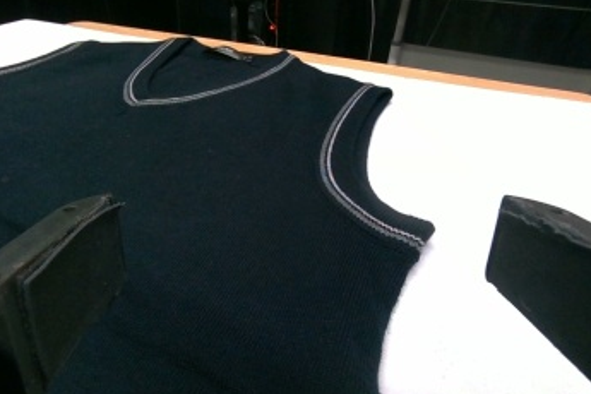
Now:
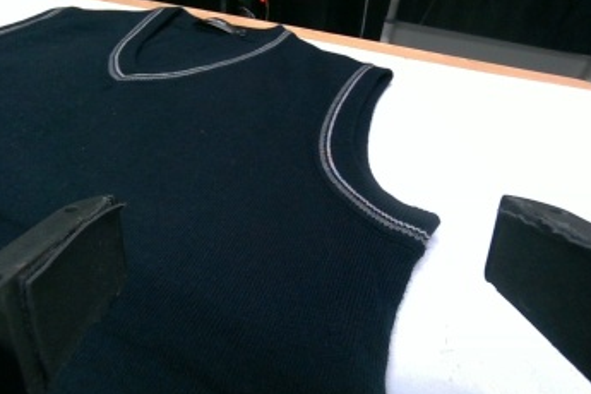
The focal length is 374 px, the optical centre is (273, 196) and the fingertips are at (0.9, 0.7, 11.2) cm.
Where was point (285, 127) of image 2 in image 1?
[287, 144]
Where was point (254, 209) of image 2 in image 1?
[257, 220]
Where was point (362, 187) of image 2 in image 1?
[360, 198]
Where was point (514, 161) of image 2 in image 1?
[513, 170]
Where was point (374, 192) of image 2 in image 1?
[371, 203]
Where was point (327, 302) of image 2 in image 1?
[323, 303]
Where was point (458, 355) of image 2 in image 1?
[454, 353]
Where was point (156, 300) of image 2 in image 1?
[164, 304]
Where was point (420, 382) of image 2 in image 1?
[412, 378]
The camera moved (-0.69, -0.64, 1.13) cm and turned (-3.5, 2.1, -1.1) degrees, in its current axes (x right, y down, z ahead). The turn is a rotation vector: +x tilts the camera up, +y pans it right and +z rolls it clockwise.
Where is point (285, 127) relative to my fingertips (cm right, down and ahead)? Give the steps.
In image 1: (287, 144)
Lens distortion: small
Corrected for the turn = (287, 144) rotated by (3.5, -2.1, 1.1) degrees = (275, 121)
Parallax in x = 275 - 285 = -10 px
Pixels from centre = 275 - 273 = 2 px
Depth = (focal length · move right - pixels from centre · move ahead) / parallax = (374 · (-0.69) - 2 · 1.13) / (-10) = (-258.06 - 2.26) / (-10) = -260.32 / (-10) = 26.0 cm
Right of the camera = (x - centre x) · depth / focal length = (285 - 273) · 26.0 / 374 = 0.8 cm
Down from the camera = (y - centre y) · depth / focal length = (127 - 196) · 26.0 / 374 = -4.8 cm
Offset = (right, down, depth) - fingertips = (0.8, -4.8, 26.0) - (0.9, 0.7, 11.2) = (-0.1, -5.5, 14.8) cm
If I closed now, would that point be between the fingertips? no
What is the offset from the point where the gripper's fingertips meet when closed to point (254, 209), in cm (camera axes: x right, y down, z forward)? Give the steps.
In image 1: (257, 220)
Lens distortion: small
Corrected for the turn = (257, 220) rotated by (3.5, -2.1, 1.1) degrees = (243, 197)
Parallax in y = 197 - 209 = -12 px
Pixels from centre = 197 - 196 = 1 px
Depth = (focal length · move down - pixels from centre · move ahead) / parallax = (374 · (-0.64) - 1 · 1.13) / (-12) = (-239.36 - 1.13) / (-12) = -240.49 / (-12) = 20.0 cm
Right of the camera = (x - centre x) · depth / focal length = (254 - 273) · 20.0 / 374 = -1.0 cm
Down from the camera = (y - centre y) · depth / focal length = (209 - 196) · 20.0 / 374 = 0.7 cm
Offset = (right, down, depth) - fingertips = (-1.0, 0.7, 20.0) - (0.9, 0.7, 11.2) = (-1.9, 0.0, 8.8) cm
If I closed now, would that point be between the fingertips? no
